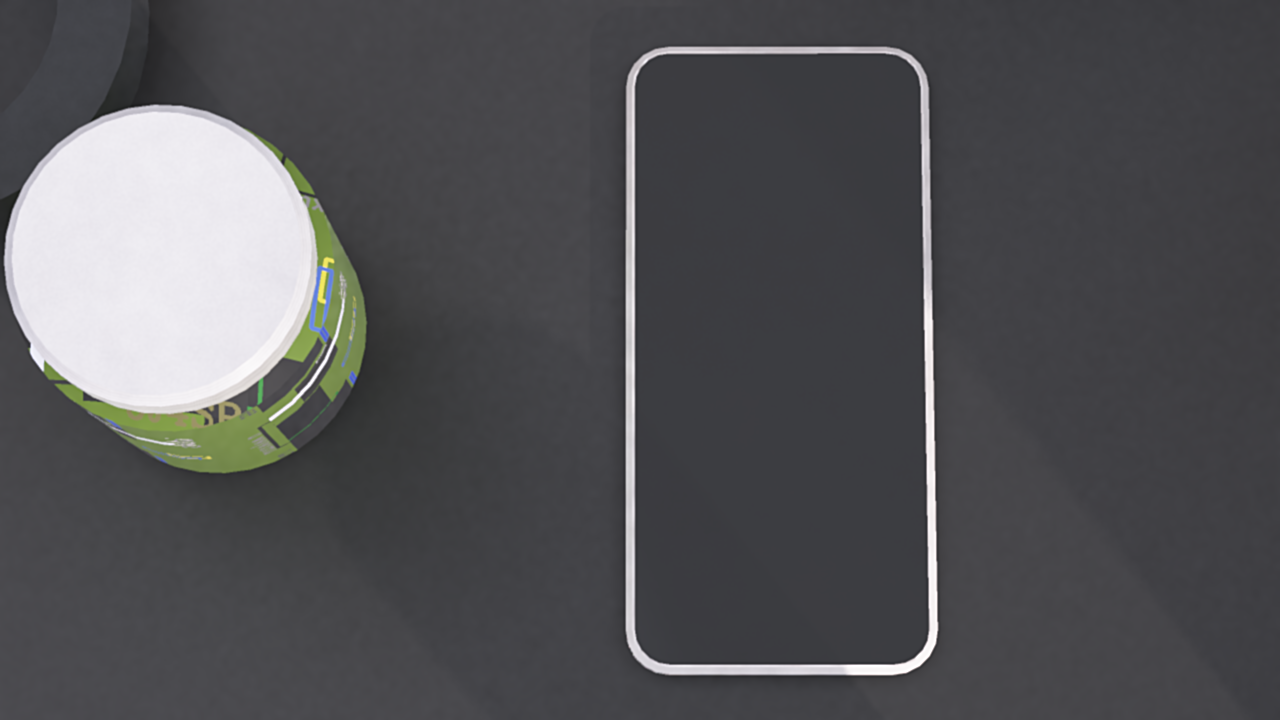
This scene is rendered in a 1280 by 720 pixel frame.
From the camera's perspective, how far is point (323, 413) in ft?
2.209

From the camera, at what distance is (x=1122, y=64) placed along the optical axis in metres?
0.707

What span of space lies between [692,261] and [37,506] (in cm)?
16.7

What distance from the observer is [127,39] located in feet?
2.246

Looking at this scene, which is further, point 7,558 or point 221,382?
point 7,558

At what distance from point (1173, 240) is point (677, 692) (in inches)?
6.39

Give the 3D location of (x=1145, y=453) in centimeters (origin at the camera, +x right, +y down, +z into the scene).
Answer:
(12.1, 2.2, 69.2)

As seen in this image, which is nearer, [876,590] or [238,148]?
[238,148]

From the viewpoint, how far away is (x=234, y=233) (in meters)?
0.599

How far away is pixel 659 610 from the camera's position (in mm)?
678

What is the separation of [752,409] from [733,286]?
0.098 ft

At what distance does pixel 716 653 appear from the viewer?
67.6 centimetres

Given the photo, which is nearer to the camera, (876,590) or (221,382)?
(221,382)

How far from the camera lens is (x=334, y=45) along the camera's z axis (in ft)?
2.322

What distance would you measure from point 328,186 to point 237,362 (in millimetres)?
116

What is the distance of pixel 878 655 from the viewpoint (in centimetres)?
67.6

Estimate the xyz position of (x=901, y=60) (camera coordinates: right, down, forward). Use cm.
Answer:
(6.3, -7.2, 69.9)

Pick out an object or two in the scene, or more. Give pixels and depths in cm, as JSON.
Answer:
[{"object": "jar", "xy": [185, 288], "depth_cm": 59.7}]
